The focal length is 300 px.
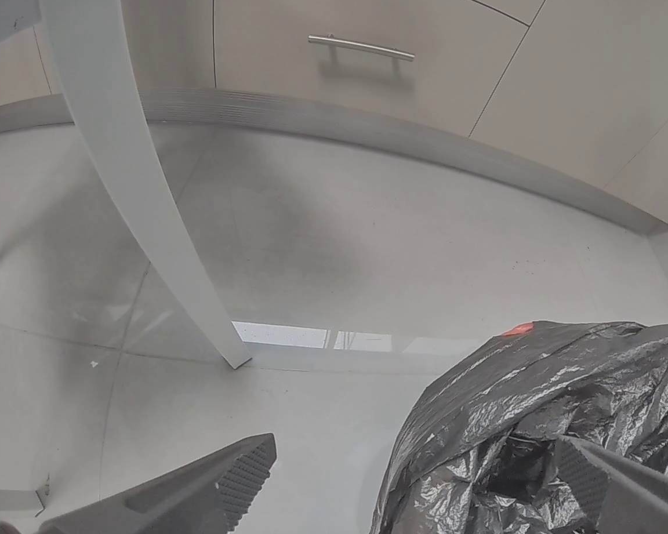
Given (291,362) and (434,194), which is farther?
(434,194)

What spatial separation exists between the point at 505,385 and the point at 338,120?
23.18 inches

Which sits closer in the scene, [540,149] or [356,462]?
[356,462]

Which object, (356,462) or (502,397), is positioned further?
(356,462)

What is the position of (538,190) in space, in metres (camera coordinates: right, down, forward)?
(0.503, -0.208, 0.630)

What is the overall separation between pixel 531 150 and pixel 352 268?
0.428 m

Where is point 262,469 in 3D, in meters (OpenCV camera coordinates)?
(-0.027, 0.066, 0.088)

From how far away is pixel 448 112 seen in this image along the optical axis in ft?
1.538

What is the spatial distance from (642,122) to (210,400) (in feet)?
2.811

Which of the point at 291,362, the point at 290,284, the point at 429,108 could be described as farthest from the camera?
the point at 429,108

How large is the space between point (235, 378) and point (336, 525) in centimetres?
19.8

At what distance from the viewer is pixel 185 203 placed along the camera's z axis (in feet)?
1.576

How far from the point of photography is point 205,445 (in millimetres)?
291

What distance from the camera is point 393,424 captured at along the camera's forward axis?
0.323 meters

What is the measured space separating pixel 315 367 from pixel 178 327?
0.180m

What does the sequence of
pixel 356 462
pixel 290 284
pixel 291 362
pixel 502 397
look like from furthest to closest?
pixel 290 284, pixel 291 362, pixel 356 462, pixel 502 397

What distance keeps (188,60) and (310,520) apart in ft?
2.168

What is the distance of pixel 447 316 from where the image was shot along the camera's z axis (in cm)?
41.4

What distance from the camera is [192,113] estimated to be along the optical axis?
58.2 cm

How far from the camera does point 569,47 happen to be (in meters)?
0.315

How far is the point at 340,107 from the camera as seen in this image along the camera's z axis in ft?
1.811

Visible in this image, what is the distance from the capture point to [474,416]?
8.9 centimetres

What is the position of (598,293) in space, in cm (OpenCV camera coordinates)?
(56.5, 4.7, 48.2)
